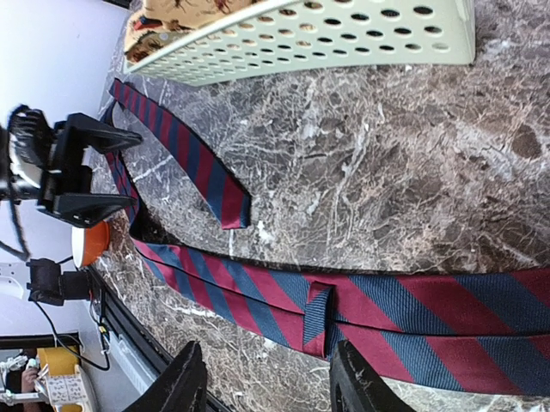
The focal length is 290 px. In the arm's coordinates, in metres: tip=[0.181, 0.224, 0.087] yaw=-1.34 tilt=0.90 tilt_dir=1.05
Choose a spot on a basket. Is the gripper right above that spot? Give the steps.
Basket: pixel (276, 36)
Going straight down, the gripper lands at: (363, 312)
Error right in the picture ≈ -0.018 m
Error up in the picture ≈ 0.151 m
Picture right, in the arm's axes = (cos(yaw), sin(yaw)) = (cos(-1.34), sin(-1.34)) = (0.229, -0.973)
Picture up, in the arm's axes = (-sin(yaw), cos(yaw)) = (0.973, 0.229)
Move = error right * picture right + error up * picture up = -0.018 * (0.229, -0.973) + 0.151 * (0.973, 0.229) = (0.143, 0.052) m
Goal = tip + move = (0.181, 0.224) + (0.143, 0.052) = (0.324, 0.276) m
Length of the move = sqrt(0.143^2 + 0.052^2) = 0.152 m
Lined up (within 0.02 m)? 0.152 >= 0.02, so no
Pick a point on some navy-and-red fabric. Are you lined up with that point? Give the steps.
Navy-and-red fabric: pixel (455, 332)
Going straight down, the gripper lands at: (363, 312)
Error right in the picture ≈ 0.053 m
Error up in the picture ≈ -0.008 m
Picture right, in the arm's axes = (cos(yaw), sin(yaw)) = (cos(-1.34), sin(-1.34)) = (0.229, -0.973)
Picture up, in the arm's axes = (-sin(yaw), cos(yaw)) = (0.973, 0.229)
Move = error right * picture right + error up * picture up = 0.053 * (0.229, -0.973) + (-0.008) * (0.973, 0.229) = (0.004, -0.053) m
Goal = tip + move = (0.181, 0.224) + (0.004, -0.053) = (0.185, 0.171) m
Length of the move = sqrt(0.004^2 + (-0.053)^2) = 0.053 m
Lined up (within 0.02 m)? 0.053 >= 0.02, so no
